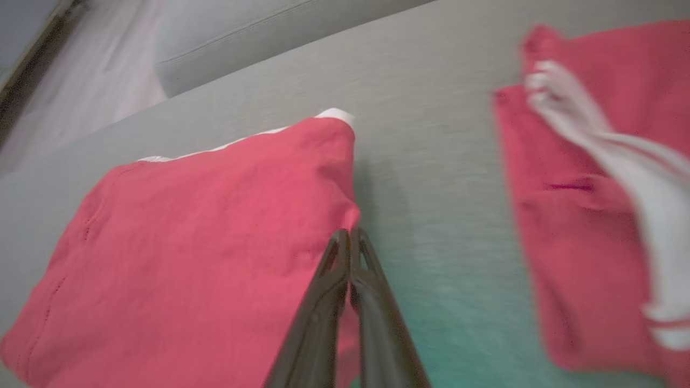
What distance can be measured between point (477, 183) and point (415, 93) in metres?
0.085

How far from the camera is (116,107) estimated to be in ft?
4.029

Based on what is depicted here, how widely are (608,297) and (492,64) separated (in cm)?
16.2

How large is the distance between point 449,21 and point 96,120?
65.88 inches

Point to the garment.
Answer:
[204,242]

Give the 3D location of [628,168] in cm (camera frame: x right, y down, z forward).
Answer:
(12.5, -2.1, 11.2)

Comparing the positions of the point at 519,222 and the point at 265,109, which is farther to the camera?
the point at 265,109

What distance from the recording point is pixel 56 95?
5.323ft

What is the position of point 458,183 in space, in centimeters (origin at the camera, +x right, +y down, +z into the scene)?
(6.7, -1.9, 15.5)

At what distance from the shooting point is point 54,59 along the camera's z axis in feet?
6.645

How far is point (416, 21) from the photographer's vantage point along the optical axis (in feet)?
0.762

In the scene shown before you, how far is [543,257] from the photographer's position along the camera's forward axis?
12.0 cm

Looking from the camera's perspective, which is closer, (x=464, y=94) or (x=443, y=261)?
(x=443, y=261)

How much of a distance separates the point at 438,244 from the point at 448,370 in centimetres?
6.1

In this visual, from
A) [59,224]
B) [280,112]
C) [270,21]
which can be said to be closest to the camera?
[280,112]

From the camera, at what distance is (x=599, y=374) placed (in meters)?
0.107

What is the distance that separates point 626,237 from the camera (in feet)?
0.367

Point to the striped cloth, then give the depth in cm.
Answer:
(571, 216), 12.0 cm

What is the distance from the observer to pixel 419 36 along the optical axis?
0.221m
